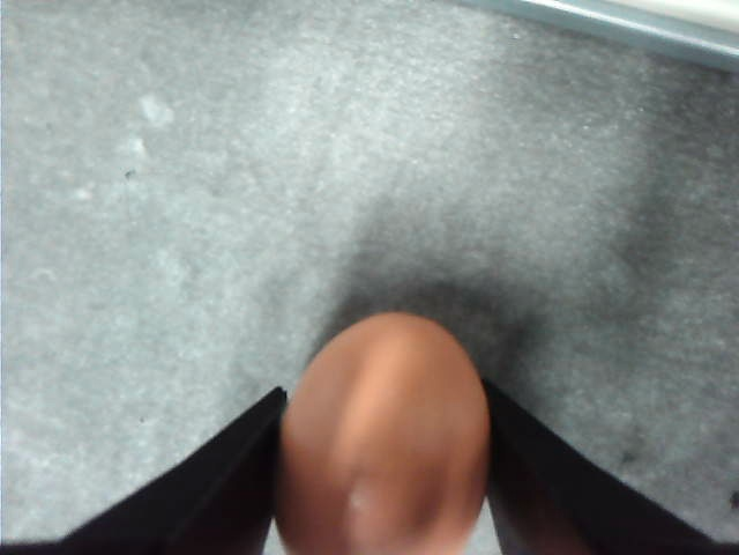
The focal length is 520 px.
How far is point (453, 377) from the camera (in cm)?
9.5
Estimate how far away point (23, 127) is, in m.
0.147
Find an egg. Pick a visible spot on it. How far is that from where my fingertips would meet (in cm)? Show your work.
Where the fingertips would meet: pixel (382, 401), depth ≈ 12.3 cm
Egg: pixel (386, 422), depth ≈ 8.6 cm
Forward = object depth − fingertip depth = 8.6 − 12.3 = -3.7 cm
Right of the fingertips ≈ 0.0 cm
Down from the fingertips ≈ -0.5 cm
Straight-line distance = √(forward² + right² + down²) = √((-3.7)² + 0.0² + (-0.5)²) = 3.7 cm
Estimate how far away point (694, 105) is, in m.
0.120
